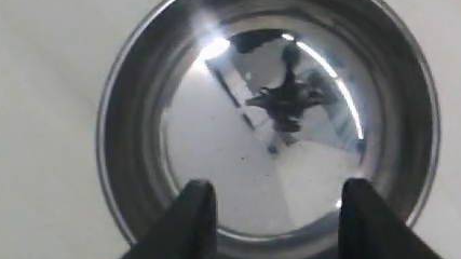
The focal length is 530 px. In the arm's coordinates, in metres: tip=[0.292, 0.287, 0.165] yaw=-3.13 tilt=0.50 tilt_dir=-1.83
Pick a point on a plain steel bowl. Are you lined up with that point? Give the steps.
Plain steel bowl: pixel (239, 112)
Spot straight below the gripper: (232, 173)
Error right in the image ≈ 0.002 m
Error up in the image ≈ 0.031 m
Image right, in the arm's axes = (cos(yaw), sin(yaw)) = (cos(-3.13), sin(-3.13)) = (-1.000, -0.012)
Image up, in the arm's axes = (-sin(yaw), cos(yaw)) = (0.012, -1.000)
Move = error right × image right + error up × image up = 0.002 × (-1.000, -0.012) + 0.031 × (0.012, -1.000) = (-0.002, -0.031) m
Goal = tip + move = (0.292, 0.287) + (-0.002, -0.031) = (0.290, 0.256) m
Distance to move = √((-0.002)² + (-0.031)²) = 0.031 m
Lined up (within 0.02 m)? 0.031 ≥ 0.02, so no
